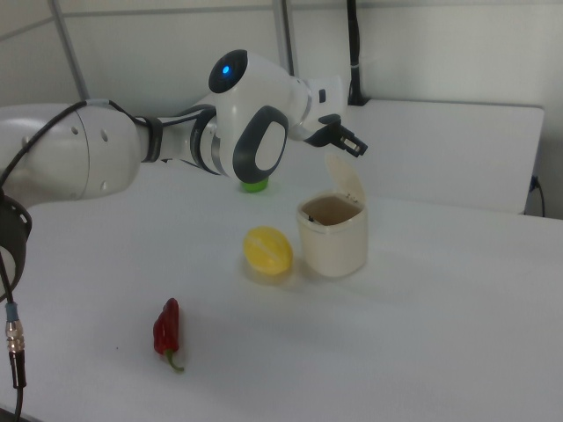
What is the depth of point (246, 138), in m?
0.728
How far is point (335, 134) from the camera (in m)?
0.869
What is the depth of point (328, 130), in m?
0.854
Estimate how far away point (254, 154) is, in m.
0.729
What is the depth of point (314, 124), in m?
0.808
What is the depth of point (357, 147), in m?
0.889
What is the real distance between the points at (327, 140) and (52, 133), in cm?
45.1
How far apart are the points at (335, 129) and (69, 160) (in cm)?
44.5
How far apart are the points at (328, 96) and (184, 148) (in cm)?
22.9
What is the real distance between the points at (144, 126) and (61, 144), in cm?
19.5
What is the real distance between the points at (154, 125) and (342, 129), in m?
0.322
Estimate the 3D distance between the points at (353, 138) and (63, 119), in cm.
51.8
